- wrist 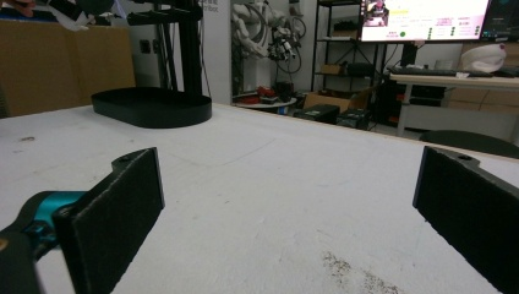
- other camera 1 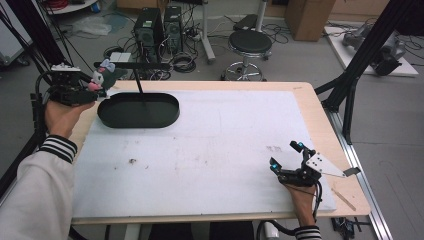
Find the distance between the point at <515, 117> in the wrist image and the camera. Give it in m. 1.50 m
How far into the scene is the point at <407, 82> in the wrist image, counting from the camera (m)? 1.23 m
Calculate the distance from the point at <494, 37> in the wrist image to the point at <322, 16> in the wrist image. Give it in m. 1.86 m
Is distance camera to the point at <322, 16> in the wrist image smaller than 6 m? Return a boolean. True
